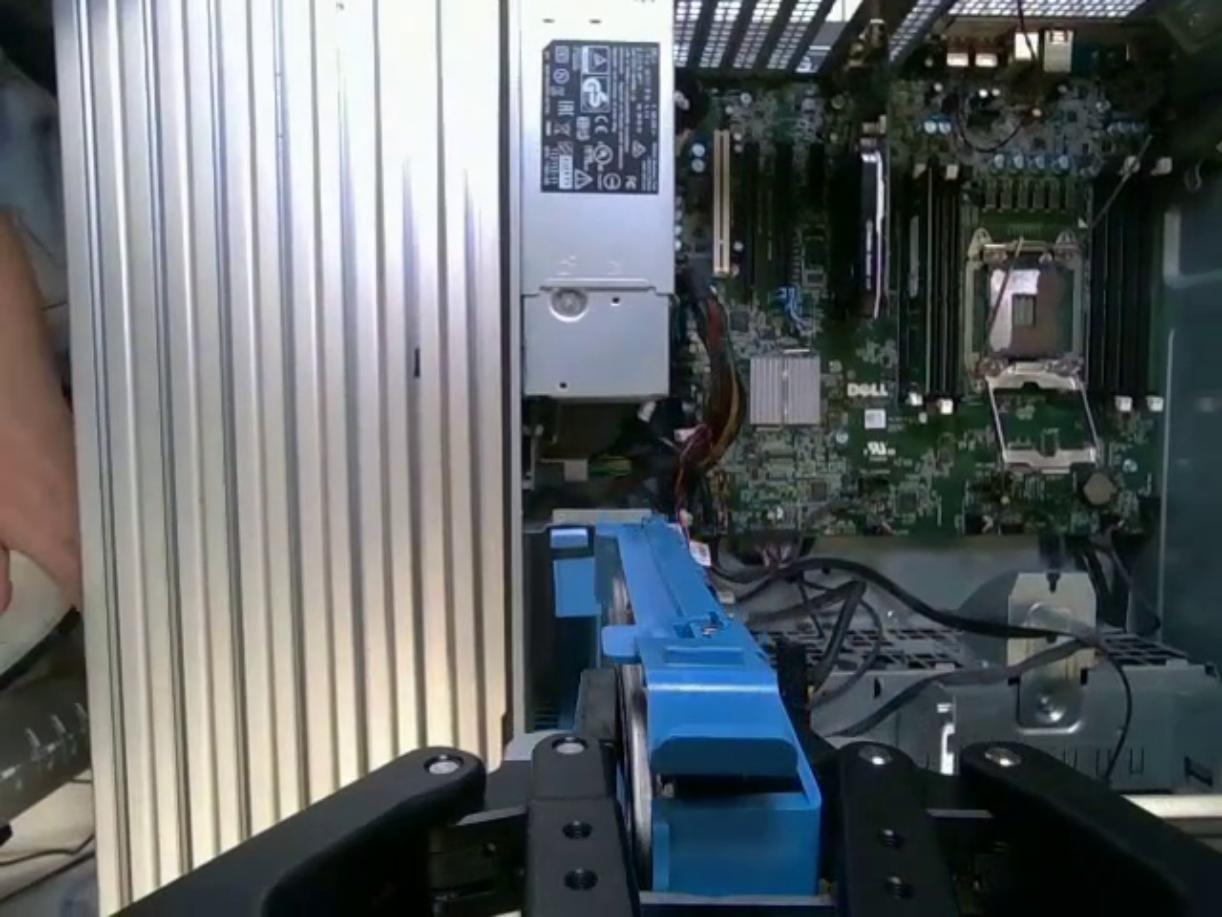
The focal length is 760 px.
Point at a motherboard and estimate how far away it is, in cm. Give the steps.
Pixel: (927, 258)
Endpoints: (917, 75), (921, 532)
Size in the image = √((921 − 917)² + (532 − 75)²) = 457 px
Physical size ≈ 29.0 cm
Distance = focal length × physical size / size in the image = 760 × 29.0 / 457 = 48.2 cm
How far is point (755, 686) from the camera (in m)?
0.104
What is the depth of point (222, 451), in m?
0.499
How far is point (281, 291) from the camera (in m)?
0.494
